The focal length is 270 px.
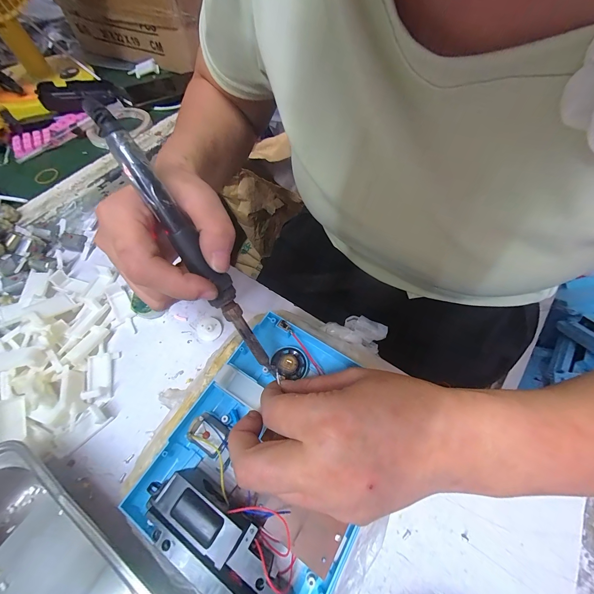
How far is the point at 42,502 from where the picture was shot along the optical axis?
207mm

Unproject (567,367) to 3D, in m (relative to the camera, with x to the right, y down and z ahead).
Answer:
(0.503, 0.130, 0.507)

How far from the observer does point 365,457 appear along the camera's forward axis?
0.132m

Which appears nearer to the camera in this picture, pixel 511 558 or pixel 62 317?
pixel 511 558

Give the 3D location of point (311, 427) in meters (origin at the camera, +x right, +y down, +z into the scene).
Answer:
(0.007, 0.067, 0.139)

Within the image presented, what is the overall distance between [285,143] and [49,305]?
22.40 inches

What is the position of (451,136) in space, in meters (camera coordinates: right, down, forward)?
(0.096, -0.100, 0.169)

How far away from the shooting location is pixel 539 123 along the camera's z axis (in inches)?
5.69

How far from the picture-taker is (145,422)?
0.770 feet

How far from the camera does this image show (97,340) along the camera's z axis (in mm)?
259

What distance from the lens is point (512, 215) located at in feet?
0.564

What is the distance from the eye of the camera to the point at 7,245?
301mm

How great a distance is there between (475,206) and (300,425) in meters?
0.176

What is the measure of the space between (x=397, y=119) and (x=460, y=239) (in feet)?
0.301

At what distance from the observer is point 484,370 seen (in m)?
0.367

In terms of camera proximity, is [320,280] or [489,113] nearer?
[489,113]

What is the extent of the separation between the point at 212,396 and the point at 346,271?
0.242 meters

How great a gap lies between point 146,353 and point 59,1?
2.343 feet

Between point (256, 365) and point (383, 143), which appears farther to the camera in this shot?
point (256, 365)

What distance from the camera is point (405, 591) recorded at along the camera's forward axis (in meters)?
0.182

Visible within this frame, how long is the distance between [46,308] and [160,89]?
54.3cm

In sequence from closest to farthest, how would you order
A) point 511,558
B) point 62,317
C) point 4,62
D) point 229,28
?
point 511,558, point 229,28, point 62,317, point 4,62

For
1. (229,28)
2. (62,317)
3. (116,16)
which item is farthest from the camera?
(116,16)
